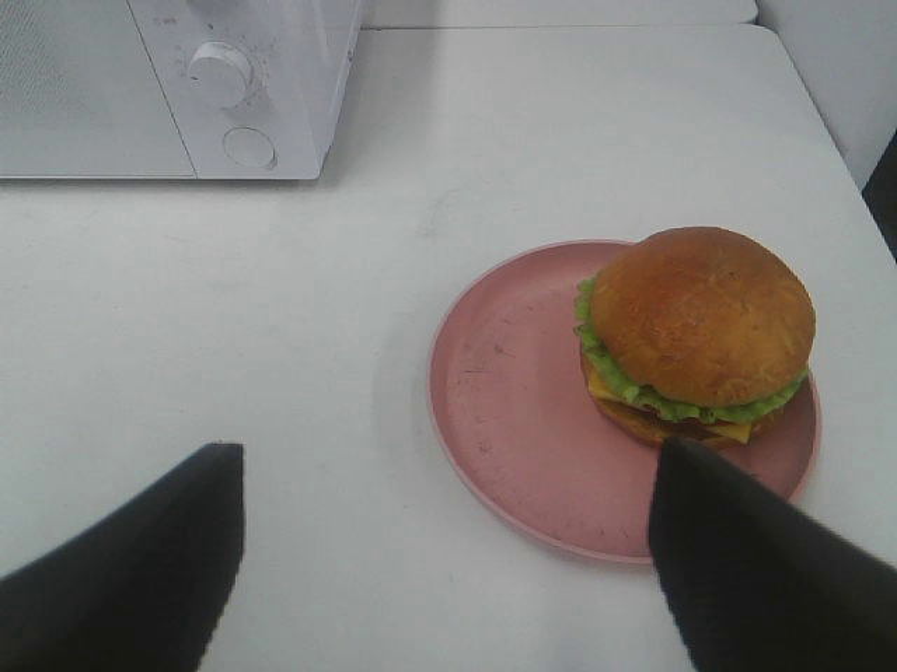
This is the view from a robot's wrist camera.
the burger at (697, 338) offset from gripper (L/R) (mm; positive means right): 118
the round pink plate at (519, 406) offset from gripper (L/R) (mm; positive means right): 46
depth reading for the burger at (697, 338) (mm): 323
